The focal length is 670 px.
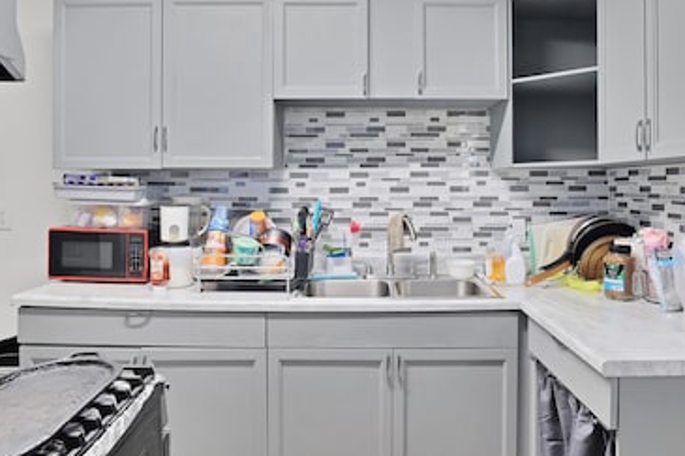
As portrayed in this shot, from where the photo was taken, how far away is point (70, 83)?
2983 mm

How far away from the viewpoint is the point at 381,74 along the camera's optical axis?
9.73 ft

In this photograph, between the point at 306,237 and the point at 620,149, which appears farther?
the point at 306,237

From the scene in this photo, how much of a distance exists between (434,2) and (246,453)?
2068 millimetres

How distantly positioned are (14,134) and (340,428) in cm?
213

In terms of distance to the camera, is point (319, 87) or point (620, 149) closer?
point (620, 149)

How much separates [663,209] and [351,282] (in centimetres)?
139

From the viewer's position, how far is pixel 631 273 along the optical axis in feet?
8.36

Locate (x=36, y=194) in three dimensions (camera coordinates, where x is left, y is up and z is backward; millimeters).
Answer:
(1500, 170, -3340)

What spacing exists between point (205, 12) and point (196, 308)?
4.29 ft

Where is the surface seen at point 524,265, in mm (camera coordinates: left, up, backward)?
(-830, -169, -3029)

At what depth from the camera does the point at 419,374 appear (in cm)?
266

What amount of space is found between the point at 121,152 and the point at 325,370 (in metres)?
1.32

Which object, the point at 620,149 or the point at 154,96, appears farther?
the point at 154,96

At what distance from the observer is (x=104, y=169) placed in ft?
10.1

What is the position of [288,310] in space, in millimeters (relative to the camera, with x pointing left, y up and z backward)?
(211, -321, -2653)

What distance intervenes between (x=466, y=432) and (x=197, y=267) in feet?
4.30

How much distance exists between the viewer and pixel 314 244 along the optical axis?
3091 mm

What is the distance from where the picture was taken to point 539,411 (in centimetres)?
247

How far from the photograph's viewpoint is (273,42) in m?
2.96

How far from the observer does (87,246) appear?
299cm
